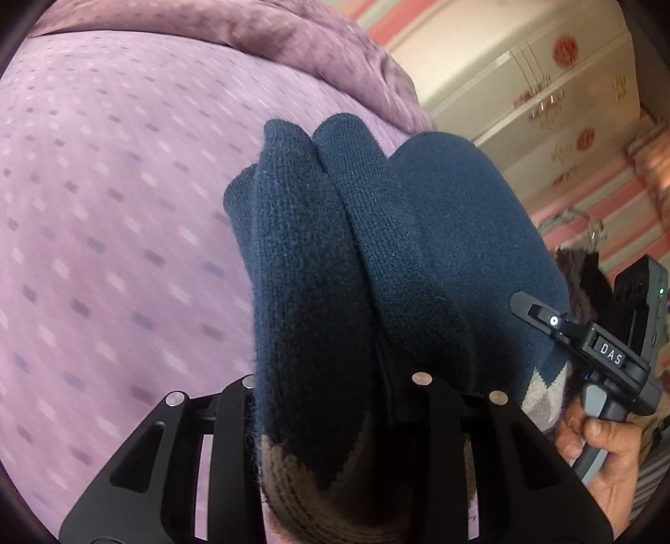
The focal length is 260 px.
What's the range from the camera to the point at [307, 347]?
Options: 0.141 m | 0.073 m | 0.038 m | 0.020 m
0.073 m
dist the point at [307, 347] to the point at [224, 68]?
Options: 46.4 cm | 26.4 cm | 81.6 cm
46.4 cm
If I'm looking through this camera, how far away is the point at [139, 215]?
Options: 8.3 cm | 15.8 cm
15.8 cm
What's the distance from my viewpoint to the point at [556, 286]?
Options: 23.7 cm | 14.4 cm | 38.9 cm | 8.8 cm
14.4 cm
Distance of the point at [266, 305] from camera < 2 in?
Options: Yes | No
No
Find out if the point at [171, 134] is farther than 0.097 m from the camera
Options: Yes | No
Yes
